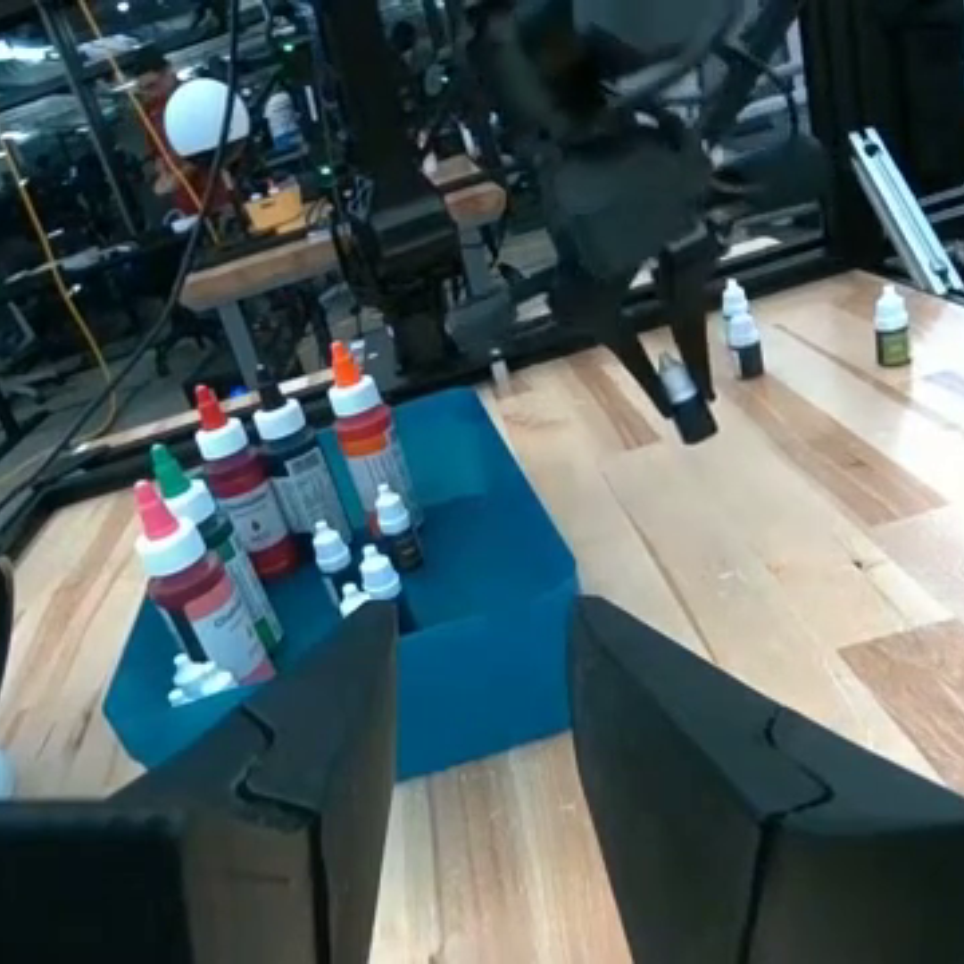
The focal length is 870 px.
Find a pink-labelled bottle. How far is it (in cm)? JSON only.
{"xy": [207, 614], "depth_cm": 37.7}
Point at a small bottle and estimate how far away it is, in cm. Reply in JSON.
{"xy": [893, 325], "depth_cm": 53.8}
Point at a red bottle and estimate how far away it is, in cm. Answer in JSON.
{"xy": [236, 477], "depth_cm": 47.8}
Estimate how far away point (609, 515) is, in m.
0.481
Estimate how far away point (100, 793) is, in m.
0.393
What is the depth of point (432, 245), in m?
0.671
